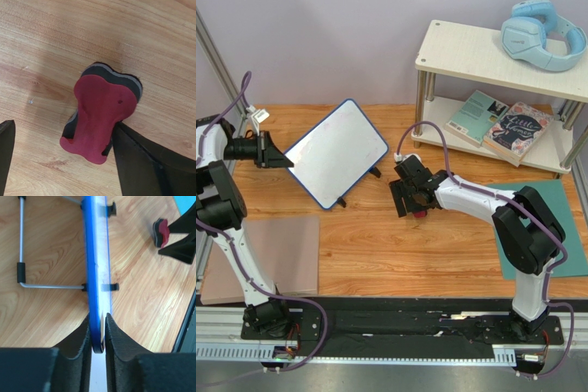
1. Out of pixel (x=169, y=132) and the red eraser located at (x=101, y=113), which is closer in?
The red eraser located at (x=101, y=113), it seems.
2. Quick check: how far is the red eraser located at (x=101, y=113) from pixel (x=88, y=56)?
About 4.7 cm.
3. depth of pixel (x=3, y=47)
Somewhere near 14.9 cm.
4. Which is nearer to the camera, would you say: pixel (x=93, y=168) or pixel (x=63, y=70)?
Pixel (x=63, y=70) is closer.
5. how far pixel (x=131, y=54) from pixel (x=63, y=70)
roughly 5.0 cm
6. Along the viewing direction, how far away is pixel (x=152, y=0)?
It's 15.3 cm away.
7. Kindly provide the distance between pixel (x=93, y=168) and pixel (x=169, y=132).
Around 7.0 cm.
